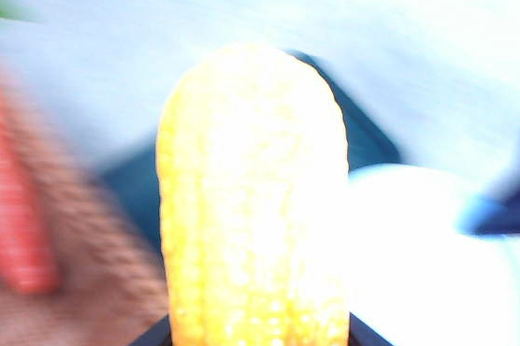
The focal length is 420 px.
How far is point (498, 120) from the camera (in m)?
0.492
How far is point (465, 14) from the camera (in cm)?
55.4
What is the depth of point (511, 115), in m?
0.504
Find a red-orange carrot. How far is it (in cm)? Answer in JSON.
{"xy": [2, 194], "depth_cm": 23.9}
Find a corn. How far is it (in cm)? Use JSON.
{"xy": [253, 242], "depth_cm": 8.1}
